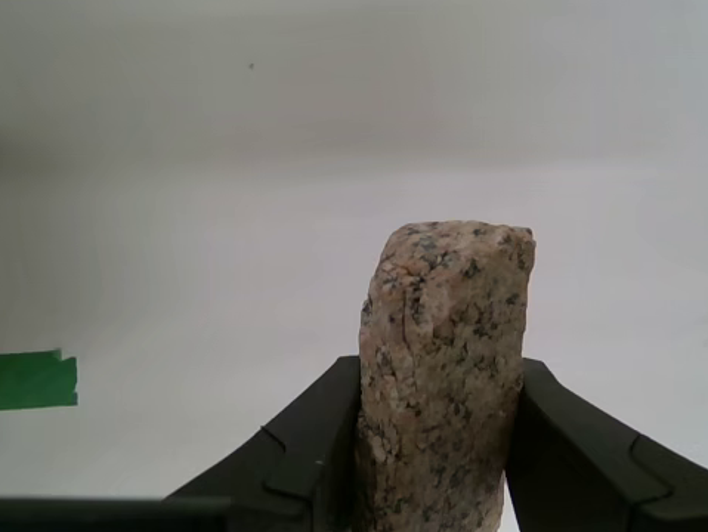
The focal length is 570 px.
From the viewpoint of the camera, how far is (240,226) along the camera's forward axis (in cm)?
26.7

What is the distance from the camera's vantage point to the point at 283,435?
74 millimetres

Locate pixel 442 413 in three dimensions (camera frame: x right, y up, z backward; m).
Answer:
(0.013, -0.021, -0.081)

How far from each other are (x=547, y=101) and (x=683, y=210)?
8.0 cm

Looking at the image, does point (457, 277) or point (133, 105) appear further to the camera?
point (133, 105)

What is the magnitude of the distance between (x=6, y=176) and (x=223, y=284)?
0.11m

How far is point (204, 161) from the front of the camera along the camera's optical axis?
0.884ft

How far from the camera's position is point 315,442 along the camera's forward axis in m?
0.07

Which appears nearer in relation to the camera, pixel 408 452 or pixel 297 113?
pixel 408 452

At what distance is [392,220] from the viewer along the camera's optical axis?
263 millimetres

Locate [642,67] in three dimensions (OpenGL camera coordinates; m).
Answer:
(0.132, 0.091, -0.260)

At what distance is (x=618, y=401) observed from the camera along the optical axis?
25.4cm

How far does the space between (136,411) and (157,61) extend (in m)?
0.16

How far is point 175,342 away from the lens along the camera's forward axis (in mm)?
266

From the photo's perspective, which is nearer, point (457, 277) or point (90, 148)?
point (457, 277)

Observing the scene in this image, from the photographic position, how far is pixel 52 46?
10.90 inches

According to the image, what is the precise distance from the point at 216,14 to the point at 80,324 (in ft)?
0.51

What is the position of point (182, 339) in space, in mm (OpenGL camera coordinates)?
(-77, -33, -266)

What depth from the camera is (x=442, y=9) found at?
0.27 m

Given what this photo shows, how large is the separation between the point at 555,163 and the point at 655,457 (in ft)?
0.70

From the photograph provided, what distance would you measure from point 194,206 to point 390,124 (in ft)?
0.32
